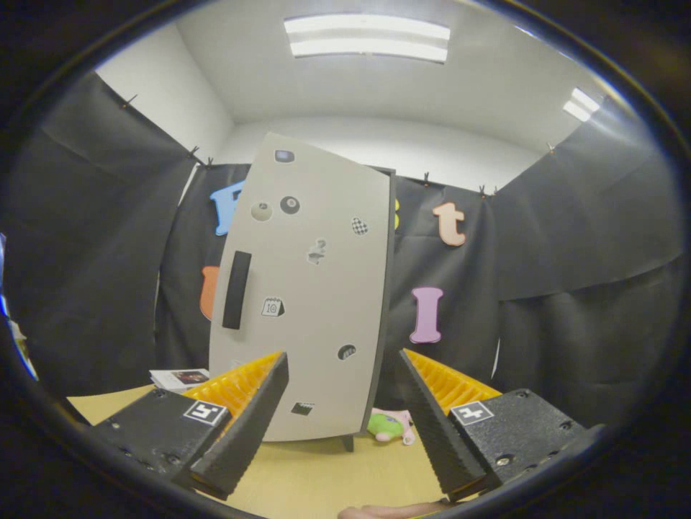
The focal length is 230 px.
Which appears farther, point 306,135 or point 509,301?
point 306,135

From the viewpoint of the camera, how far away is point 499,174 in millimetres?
1641

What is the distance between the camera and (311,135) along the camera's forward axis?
1816 mm

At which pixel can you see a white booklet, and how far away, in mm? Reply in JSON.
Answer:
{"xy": [180, 378], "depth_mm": 550}

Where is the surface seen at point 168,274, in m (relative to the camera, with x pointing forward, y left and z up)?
(0.915, 0.895, -0.087)

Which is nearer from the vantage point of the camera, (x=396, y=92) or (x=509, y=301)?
(x=509, y=301)

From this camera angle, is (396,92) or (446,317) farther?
(396,92)

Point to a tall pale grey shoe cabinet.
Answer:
(310,288)

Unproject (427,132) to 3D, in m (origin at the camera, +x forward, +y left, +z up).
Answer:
(1.806, -0.804, 1.405)

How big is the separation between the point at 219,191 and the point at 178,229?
1.110 ft

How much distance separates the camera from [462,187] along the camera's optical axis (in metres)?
1.247

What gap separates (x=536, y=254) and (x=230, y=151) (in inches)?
98.07

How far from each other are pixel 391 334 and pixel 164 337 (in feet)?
3.762

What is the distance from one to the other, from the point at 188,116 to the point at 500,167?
9.396 feet

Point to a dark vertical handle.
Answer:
[236, 290]

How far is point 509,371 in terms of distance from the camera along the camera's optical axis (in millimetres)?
768

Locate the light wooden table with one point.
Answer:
[318,473]

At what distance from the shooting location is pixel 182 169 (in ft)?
3.241

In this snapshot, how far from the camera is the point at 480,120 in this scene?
1.610 m

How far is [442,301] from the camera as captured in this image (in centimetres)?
102.7

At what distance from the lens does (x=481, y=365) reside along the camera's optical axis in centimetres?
90.9
